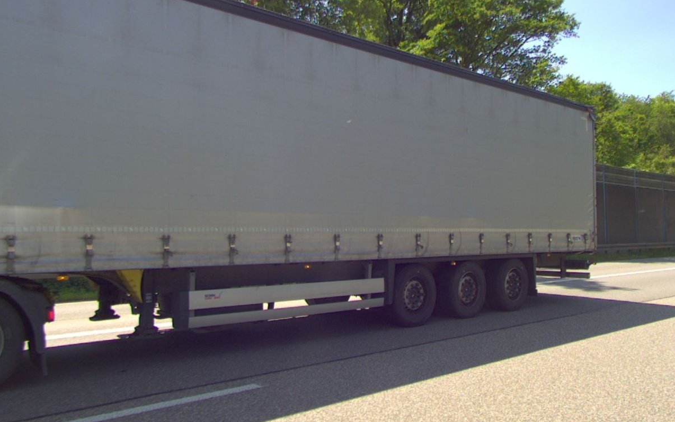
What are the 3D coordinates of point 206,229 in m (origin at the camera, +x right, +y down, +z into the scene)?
(-1.45, 0.20, 6.21)

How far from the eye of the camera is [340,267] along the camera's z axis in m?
8.18

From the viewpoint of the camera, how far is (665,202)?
35500mm

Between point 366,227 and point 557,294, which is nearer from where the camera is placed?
point 366,227

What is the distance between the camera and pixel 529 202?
1030 cm

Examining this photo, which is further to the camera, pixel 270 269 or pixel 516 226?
pixel 516 226

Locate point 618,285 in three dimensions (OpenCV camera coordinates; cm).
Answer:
(723, 185, 1437)

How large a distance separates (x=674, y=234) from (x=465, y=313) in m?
33.2

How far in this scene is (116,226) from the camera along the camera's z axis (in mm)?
5590

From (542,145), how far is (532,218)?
4.66ft

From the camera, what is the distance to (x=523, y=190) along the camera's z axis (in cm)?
1019

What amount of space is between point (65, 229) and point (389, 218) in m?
4.33

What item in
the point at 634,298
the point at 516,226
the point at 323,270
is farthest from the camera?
the point at 634,298

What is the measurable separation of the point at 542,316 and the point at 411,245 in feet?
9.11

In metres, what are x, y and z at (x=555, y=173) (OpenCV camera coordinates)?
(4.26, -0.70, 10.95)

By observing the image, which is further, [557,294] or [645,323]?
[557,294]

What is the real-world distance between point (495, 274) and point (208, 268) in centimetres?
555

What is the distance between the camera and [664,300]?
11529 mm

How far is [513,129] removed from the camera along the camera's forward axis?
10121 mm

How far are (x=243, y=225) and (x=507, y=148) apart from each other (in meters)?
5.48

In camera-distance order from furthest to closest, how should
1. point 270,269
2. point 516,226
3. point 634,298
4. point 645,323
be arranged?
point 634,298 > point 516,226 > point 645,323 > point 270,269

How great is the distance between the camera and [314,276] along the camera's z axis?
7860 mm

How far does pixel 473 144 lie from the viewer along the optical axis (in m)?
9.37
